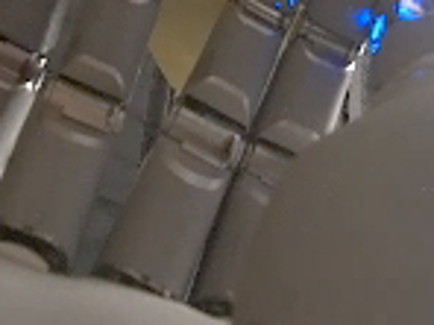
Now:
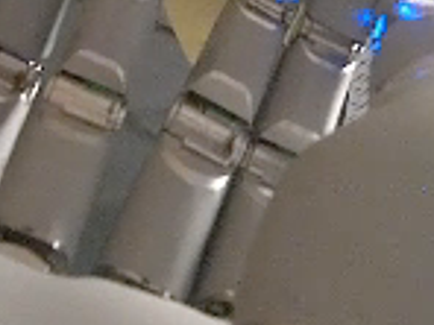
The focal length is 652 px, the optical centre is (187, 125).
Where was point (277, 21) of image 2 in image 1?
moved
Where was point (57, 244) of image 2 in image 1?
on the gripper
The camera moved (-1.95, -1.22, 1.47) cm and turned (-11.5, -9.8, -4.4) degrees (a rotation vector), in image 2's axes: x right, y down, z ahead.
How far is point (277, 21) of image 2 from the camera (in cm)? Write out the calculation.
Same point in image 1: it moved, so can't triangulate
Depth ≈ 12.5 cm
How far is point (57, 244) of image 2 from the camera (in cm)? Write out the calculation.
Same point in image 1: it moves with the camera, so can't triangulate
Depth ≈ 10.6 cm
